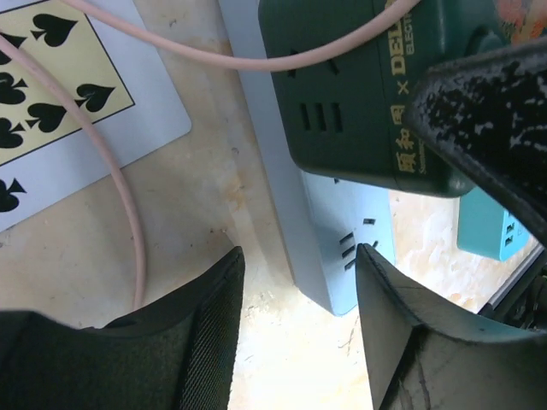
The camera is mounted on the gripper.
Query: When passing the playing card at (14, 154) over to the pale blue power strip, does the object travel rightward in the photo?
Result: Yes.
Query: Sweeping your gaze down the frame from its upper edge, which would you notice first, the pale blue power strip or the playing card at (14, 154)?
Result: The playing card.
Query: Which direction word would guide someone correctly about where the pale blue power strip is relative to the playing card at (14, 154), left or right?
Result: Right.
